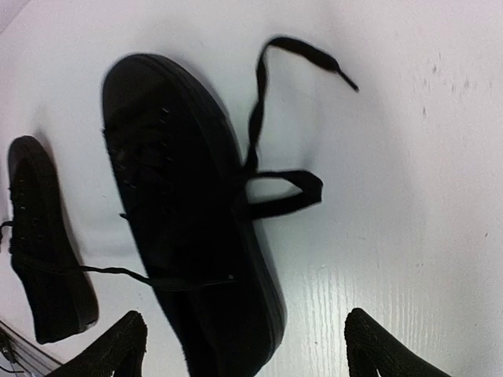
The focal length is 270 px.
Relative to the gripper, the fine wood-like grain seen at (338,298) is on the right.
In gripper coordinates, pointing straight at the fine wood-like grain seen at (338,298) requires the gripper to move down.
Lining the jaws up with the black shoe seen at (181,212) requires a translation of 40 millimeters left and 5 millimeters up.
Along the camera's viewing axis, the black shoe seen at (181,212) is 157 millimeters out.
